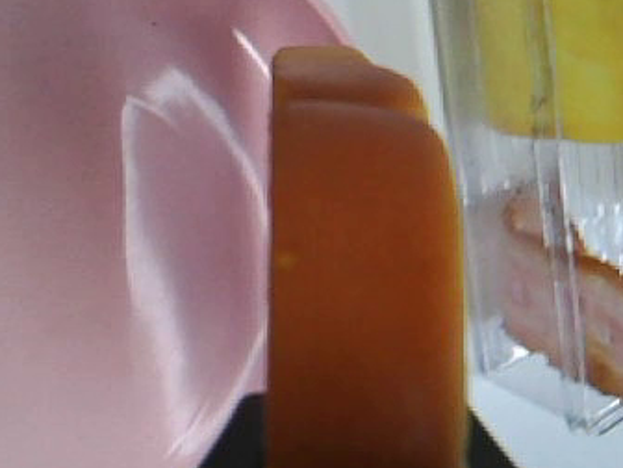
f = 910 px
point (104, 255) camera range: 9.5 in.
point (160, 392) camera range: 10.1 in.
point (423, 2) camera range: 12.0 in.
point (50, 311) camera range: 9.3 in.
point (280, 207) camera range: 3.3 in.
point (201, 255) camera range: 10.2 in.
